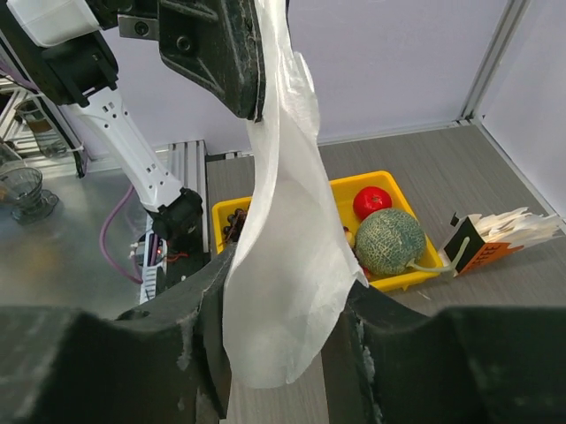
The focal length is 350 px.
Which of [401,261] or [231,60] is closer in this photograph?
[231,60]

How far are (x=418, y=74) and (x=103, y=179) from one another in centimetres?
80.5

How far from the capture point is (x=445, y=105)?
0.934 metres

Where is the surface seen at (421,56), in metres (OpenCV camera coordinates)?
(0.322, -0.364, 0.808)

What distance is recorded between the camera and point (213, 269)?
0.111 m

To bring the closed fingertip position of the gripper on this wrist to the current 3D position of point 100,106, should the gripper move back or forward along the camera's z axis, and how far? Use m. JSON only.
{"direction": "forward", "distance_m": 0.314}

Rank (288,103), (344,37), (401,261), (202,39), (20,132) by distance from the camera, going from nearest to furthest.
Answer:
(288,103)
(202,39)
(401,261)
(344,37)
(20,132)

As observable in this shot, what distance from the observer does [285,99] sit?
94mm

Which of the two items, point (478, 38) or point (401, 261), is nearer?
point (401, 261)

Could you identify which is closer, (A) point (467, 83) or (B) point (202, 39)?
(B) point (202, 39)

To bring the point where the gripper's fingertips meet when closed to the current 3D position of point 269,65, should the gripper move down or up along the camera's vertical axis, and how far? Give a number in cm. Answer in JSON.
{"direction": "up", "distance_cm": 6.1}

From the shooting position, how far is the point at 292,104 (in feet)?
0.308

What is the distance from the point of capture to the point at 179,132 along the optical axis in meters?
0.864

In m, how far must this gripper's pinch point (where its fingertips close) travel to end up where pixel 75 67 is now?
0.428

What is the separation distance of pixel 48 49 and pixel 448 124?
0.916 m

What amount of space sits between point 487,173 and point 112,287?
2.740 ft

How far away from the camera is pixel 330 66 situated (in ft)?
2.594

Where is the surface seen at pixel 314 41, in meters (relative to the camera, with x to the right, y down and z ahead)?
(0.065, -0.365, 0.740)

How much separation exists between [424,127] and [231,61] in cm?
94.0

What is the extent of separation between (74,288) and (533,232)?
79.8 cm

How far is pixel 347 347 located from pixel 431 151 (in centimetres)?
85.7

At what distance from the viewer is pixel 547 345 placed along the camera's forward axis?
0.107 feet

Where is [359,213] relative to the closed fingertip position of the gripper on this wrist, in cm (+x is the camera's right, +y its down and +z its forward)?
(15.1, -1.5, 53.5)

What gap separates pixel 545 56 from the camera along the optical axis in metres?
0.705

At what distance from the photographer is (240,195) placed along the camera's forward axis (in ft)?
2.542

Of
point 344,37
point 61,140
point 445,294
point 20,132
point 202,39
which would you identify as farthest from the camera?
point 20,132

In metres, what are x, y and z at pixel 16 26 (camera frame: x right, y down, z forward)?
(-0.293, -0.202, 0.376)
